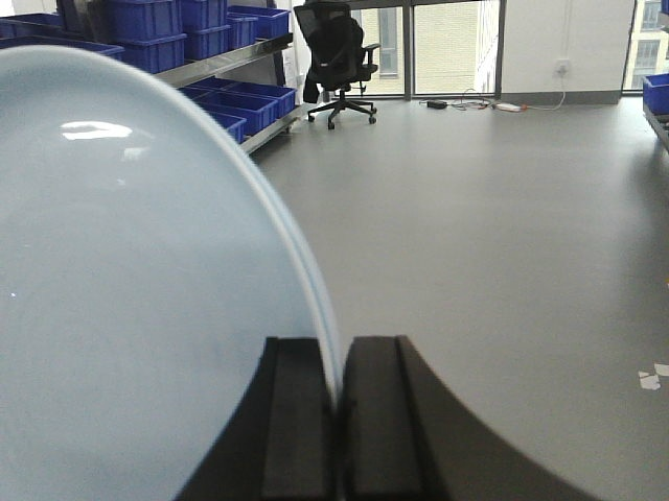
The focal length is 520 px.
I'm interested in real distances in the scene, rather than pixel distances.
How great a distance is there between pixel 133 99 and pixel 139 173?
0.021 meters

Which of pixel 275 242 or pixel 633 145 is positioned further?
pixel 633 145

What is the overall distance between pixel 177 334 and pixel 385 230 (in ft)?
7.612

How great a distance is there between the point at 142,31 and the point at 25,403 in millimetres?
2437

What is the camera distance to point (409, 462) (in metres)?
0.080

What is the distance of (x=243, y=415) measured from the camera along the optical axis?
88mm

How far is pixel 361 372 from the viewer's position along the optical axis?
100mm

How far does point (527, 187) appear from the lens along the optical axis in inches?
109.56

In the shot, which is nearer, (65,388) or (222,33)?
(65,388)

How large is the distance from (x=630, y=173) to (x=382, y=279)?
67.27 inches

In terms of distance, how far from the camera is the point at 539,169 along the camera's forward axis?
9.873ft

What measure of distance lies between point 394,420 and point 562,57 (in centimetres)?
475.2

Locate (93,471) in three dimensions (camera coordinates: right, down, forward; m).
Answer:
(-0.072, 0.072, 0.155)

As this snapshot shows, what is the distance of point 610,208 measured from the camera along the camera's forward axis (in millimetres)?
2468

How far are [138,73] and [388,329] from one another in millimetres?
1656

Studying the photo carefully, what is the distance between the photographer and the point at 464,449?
0.075 m

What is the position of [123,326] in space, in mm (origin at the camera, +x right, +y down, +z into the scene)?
(-62, 28, 154)

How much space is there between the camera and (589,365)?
1508 mm

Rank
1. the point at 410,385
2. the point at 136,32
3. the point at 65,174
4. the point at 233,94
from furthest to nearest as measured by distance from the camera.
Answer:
the point at 233,94, the point at 136,32, the point at 65,174, the point at 410,385

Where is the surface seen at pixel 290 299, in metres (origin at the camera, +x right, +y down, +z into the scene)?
(-0.011, 0.017, 0.130)

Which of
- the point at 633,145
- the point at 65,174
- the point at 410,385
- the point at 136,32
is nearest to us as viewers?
the point at 410,385

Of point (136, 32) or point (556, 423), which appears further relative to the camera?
point (136, 32)

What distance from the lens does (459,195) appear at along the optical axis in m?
2.772
